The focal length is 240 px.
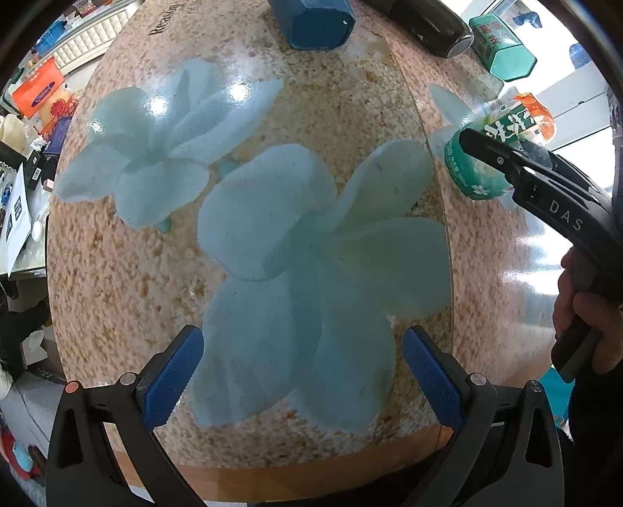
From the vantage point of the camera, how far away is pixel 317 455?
136mm

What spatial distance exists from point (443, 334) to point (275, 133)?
0.621 feet

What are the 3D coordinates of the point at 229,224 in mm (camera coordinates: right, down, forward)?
(-46, -20, 136)

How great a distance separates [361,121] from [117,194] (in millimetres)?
184

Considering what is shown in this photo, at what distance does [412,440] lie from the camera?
14.8 cm

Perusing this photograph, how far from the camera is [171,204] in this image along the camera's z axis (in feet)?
0.427

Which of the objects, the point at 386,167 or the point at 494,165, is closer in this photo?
the point at 494,165

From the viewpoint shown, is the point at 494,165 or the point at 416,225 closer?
the point at 494,165

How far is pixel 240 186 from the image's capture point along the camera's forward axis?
138 mm

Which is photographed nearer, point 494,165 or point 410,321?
point 494,165

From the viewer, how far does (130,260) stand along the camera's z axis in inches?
4.87

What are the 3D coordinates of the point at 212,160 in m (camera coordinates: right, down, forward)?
(-0.060, -0.063, 0.136)

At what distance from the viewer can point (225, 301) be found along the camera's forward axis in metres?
0.133

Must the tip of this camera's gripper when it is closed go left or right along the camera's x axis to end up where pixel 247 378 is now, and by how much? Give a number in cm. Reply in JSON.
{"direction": "left", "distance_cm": 3.6}

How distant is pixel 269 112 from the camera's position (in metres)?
0.143

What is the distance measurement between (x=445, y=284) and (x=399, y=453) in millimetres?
153

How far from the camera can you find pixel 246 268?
5.36 inches

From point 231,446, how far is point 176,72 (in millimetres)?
297

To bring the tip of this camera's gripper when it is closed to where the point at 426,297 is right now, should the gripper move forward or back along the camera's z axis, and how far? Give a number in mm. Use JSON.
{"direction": "forward", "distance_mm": 24}

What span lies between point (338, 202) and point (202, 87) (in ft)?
0.456

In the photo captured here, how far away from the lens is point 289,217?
0.465 ft

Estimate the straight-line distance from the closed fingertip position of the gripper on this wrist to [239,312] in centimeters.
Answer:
4.0

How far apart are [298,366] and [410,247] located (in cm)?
10.8

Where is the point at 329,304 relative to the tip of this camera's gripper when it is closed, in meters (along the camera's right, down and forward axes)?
(0.014, -0.007, 0.012)

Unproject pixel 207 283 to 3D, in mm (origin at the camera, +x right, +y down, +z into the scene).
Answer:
(-58, 14, 132)
